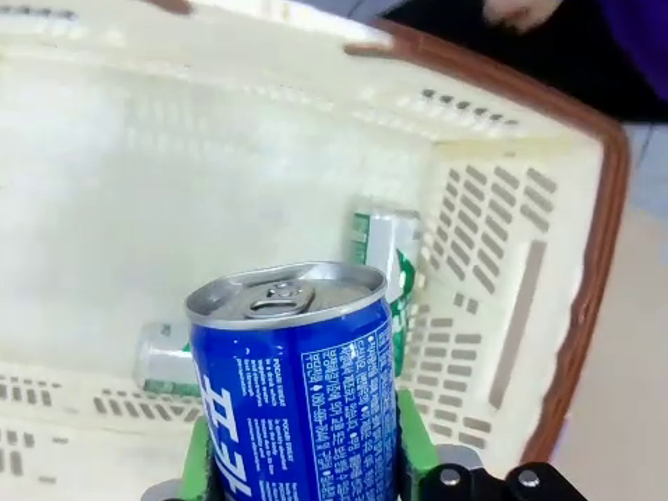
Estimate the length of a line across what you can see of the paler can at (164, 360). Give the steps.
True span ≈ 5.5 cm
Opposite edges: (163, 322), (166, 393)
Apparent span = √((166 − 163)² + (393 − 322)²) = 71 px
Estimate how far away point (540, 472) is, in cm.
9.9
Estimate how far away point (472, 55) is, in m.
0.19
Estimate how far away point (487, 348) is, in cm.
30.4
